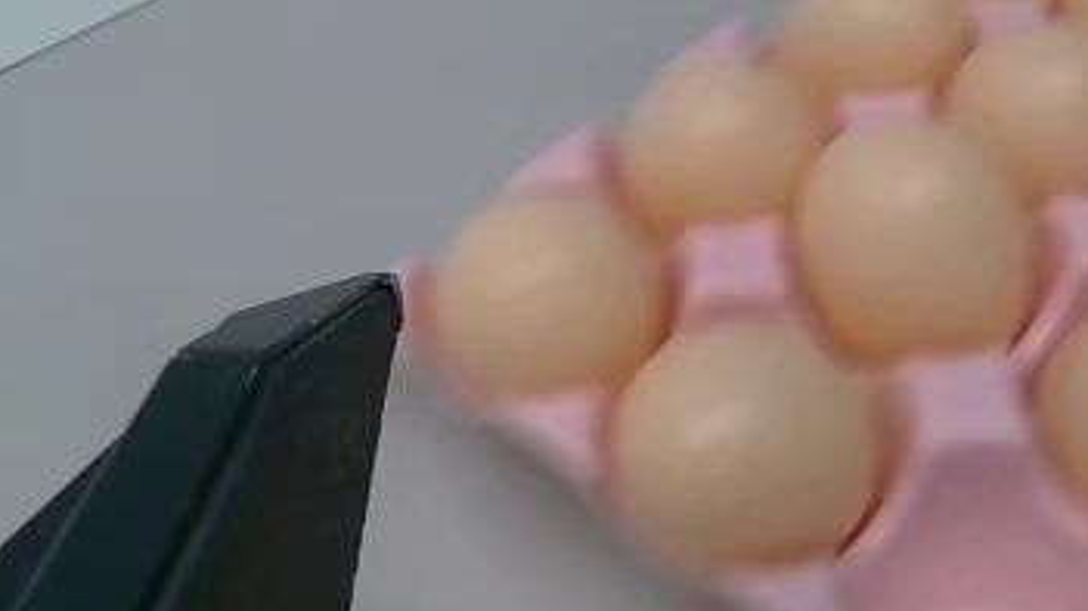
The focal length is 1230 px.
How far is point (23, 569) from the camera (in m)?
0.06
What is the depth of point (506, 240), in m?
0.19
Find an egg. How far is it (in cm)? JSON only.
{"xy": [742, 438], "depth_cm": 16.3}
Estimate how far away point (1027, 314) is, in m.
0.20
